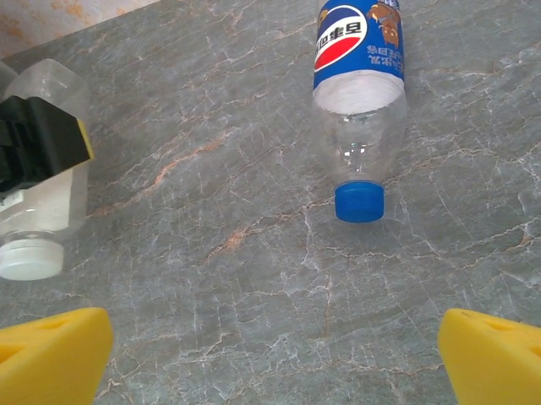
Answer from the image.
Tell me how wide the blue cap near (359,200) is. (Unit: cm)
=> Roughly 3.0 cm.
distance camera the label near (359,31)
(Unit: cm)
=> Roughly 22.7 cm.
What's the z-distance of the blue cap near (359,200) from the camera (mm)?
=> Roughly 198 mm.
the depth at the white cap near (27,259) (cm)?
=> Roughly 23.4 cm.
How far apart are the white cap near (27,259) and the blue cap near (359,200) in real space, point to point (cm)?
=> Roughly 23.4 cm.
